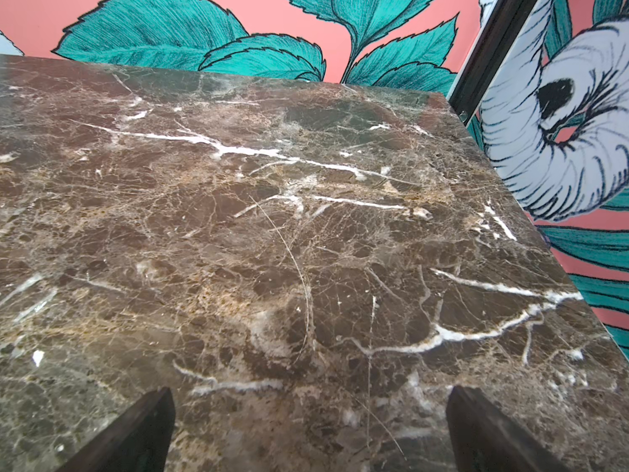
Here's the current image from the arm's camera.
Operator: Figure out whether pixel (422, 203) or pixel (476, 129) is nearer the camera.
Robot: Pixel (422, 203).
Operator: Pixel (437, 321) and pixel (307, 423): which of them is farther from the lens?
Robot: Pixel (437, 321).
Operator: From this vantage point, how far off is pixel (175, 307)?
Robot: 16.8 centimetres.
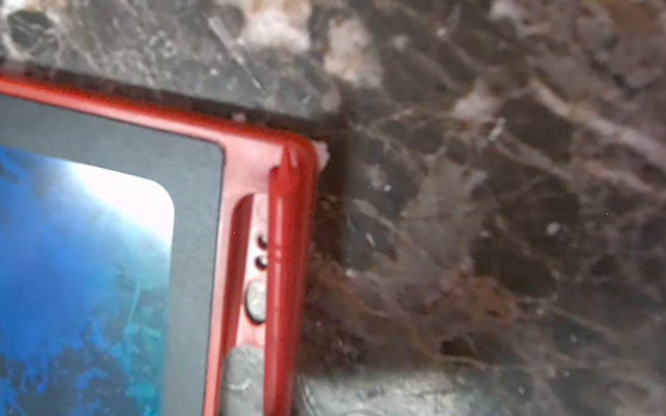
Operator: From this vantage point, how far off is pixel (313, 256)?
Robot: 10.3 centimetres.
